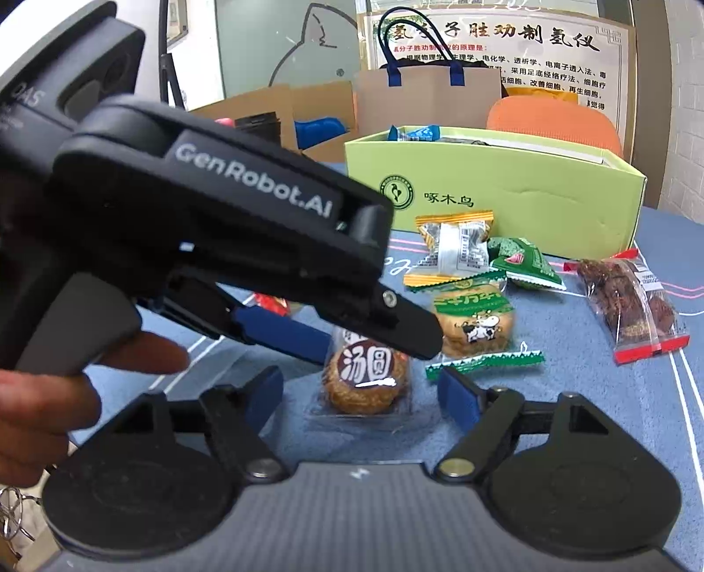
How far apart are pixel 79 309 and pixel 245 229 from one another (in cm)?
6.4

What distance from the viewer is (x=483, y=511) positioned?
0.142 feet

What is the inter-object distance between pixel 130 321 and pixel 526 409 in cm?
12.2

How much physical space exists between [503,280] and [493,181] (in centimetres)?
9.9

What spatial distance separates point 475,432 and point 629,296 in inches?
7.38

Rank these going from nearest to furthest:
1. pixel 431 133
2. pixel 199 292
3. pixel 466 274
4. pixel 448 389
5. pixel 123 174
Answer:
pixel 123 174, pixel 448 389, pixel 199 292, pixel 466 274, pixel 431 133

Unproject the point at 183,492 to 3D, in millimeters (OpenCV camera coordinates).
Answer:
(-31, 34, 43)

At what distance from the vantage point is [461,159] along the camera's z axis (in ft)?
0.844

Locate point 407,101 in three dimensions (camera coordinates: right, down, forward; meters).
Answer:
(0.130, -0.545, 0.811)

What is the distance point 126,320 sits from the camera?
3.24 inches

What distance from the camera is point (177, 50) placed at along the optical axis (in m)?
1.343

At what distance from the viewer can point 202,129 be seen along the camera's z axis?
2.13 inches

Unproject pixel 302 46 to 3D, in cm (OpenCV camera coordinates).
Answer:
(-24.9, -105.7, 109.5)

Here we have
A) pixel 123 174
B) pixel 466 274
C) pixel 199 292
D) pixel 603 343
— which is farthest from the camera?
pixel 466 274

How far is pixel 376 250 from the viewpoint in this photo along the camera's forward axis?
0.222 ft

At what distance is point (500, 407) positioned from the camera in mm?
81

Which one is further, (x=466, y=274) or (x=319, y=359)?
(x=466, y=274)

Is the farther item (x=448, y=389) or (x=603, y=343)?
(x=603, y=343)

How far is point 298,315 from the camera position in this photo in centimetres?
22.7

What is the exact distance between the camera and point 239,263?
0.249ft

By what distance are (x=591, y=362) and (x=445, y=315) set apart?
9.9 cm

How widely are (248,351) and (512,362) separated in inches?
6.15

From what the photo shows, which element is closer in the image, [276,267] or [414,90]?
[276,267]
